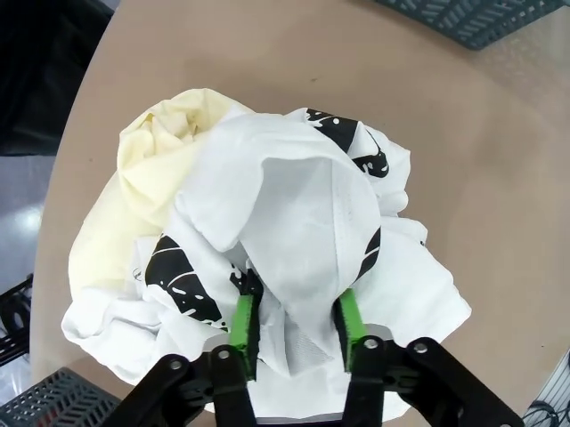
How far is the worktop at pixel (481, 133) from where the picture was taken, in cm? The worktop at pixel (481, 133) sits about 22.9cm away.
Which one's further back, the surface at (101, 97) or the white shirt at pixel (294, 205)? The surface at (101, 97), I'd say.
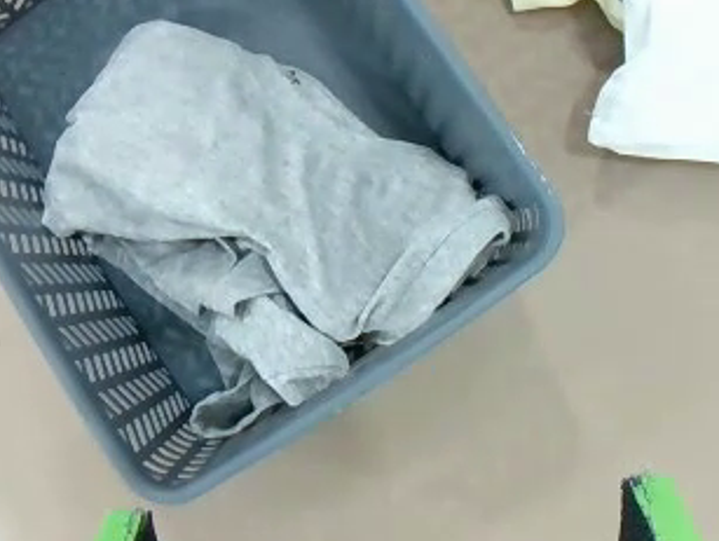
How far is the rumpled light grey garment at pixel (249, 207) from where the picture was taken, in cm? The rumpled light grey garment at pixel (249, 207) sits about 38.2cm away.
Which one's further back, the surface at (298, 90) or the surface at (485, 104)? The surface at (298, 90), I'd say.
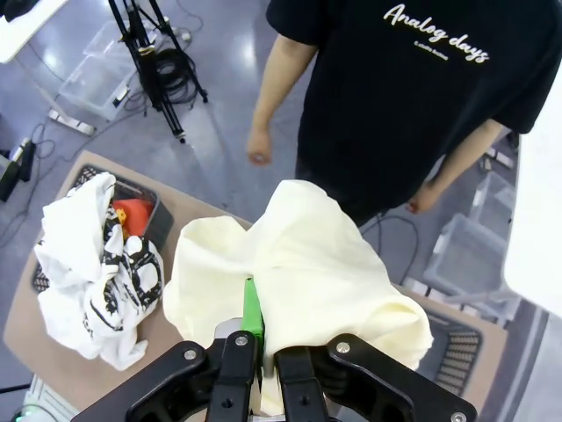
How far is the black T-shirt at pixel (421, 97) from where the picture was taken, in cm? The black T-shirt at pixel (421, 97) sits about 42.0cm away.
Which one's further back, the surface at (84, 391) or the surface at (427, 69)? The surface at (84, 391), I'd say.
